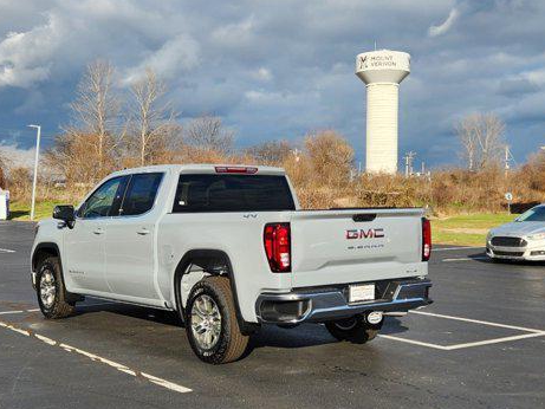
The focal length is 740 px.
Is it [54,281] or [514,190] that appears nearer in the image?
[54,281]

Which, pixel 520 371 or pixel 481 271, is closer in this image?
pixel 520 371

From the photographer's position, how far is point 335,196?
42695 mm

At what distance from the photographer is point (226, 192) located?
328 inches

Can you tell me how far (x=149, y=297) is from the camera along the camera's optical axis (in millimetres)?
8100

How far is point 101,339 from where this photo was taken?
8550mm

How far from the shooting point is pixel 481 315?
34.4 ft

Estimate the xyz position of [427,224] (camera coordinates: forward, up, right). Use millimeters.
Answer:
(7829, -207, 1632)

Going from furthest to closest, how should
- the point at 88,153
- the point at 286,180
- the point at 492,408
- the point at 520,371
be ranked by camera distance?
the point at 88,153 → the point at 286,180 → the point at 520,371 → the point at 492,408

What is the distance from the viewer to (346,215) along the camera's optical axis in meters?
6.82

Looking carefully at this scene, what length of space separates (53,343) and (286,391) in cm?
335

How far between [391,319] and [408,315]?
1.62 feet

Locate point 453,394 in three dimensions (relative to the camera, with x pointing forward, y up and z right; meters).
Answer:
(6.21, -1.60, 1.52)

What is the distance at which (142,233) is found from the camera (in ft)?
26.6

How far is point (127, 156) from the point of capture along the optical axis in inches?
2637

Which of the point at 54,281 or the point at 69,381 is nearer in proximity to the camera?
the point at 69,381

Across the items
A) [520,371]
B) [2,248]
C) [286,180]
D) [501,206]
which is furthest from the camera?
[501,206]

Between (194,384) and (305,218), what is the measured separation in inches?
69.7

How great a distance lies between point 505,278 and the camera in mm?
15180

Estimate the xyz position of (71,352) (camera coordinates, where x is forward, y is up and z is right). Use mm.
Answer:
(7820, -1584, -2146)

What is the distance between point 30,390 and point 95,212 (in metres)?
3.37

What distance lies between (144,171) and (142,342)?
6.46 feet

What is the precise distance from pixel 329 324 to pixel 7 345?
3.65 metres
